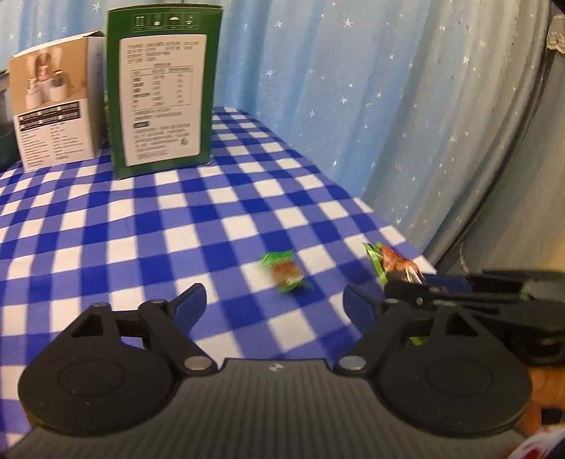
| depth to the point at [427, 145] | 0.728 meters |
| depth to the point at [366, 70] | 0.583 meters |
| depth to the point at [108, 116] | 0.230 meters |
| depth to the point at [372, 56] | 0.560 meters |
| depth to the point at [290, 140] | 0.705 meters |
